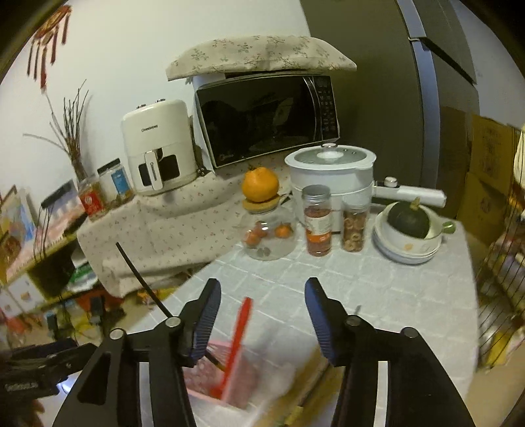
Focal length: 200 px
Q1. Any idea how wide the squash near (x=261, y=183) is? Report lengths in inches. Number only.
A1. 3.1

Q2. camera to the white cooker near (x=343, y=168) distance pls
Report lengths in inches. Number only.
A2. 14.8

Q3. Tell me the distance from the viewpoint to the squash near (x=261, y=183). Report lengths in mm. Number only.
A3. 396

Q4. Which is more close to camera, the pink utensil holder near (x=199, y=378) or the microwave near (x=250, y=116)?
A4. pink utensil holder

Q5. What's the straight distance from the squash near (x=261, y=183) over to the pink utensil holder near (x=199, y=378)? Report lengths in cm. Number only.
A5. 35.7

